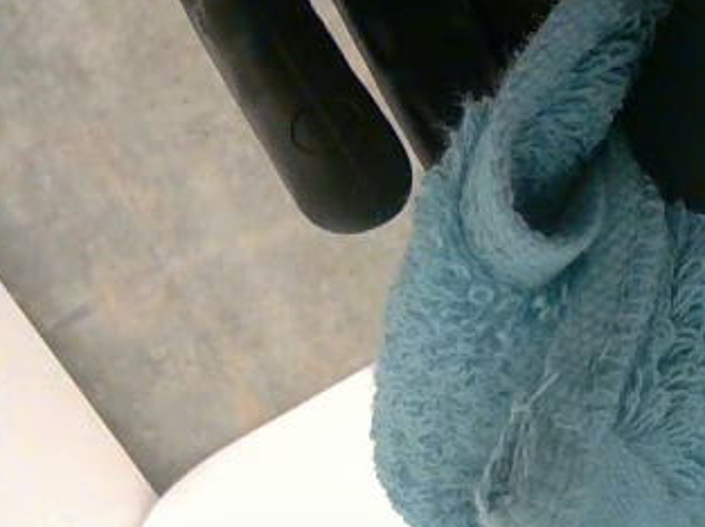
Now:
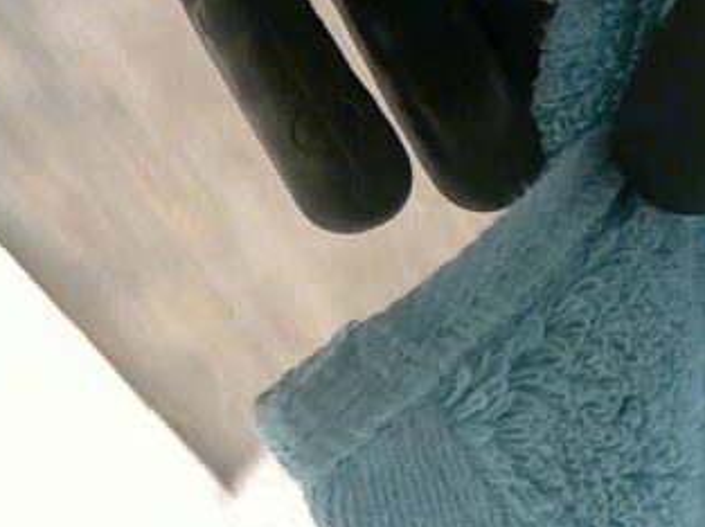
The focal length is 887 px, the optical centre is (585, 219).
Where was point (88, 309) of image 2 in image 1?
[34, 286]
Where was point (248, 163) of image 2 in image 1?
[209, 143]
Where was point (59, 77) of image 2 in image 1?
[21, 40]
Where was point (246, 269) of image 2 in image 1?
[201, 256]
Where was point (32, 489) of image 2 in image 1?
out of view
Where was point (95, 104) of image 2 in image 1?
[56, 71]
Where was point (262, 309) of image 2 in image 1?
[215, 301]
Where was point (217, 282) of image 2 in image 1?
[169, 268]
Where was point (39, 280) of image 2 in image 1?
out of view
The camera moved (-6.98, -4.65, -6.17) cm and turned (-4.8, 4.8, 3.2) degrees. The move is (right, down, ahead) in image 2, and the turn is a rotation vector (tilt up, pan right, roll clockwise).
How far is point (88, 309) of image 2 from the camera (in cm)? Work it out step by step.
Match in image 1: (34, 286)
Lens distortion: small
Corrected for the turn = (34, 286) rotated by (4.8, -4.8, -3.2) degrees = (-69, 248)
Parallax in x = -69 - 88 = -157 px
Pixels from centre = -69 - 585 = -654 px
Depth = (focal length * move right - pixels from centre * move ahead) / parallax = (887 * (-6.98) - (-654) * (-6.17)) / (-157) = (-6191.26 - 4035.18) / (-157) = -10226.44 / (-157) = 65.1 cm
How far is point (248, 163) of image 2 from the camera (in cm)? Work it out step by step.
Match in image 1: (209, 143)
Lens distortion: small
Corrected for the turn = (209, 143) rotated by (4.8, -4.8, -3.2) degrees = (107, 87)
Parallax in x = 107 - 248 = -141 px
Pixels from centre = 107 - 585 = -478 px
Depth = (focal length * move right - pixels from centre * move ahead) / parallax = (887 * (-6.98) - (-478) * (-6.17)) / (-141) = (-6191.26 - 2949.26) / (-141) = -9140.52 / (-141) = 64.8 cm
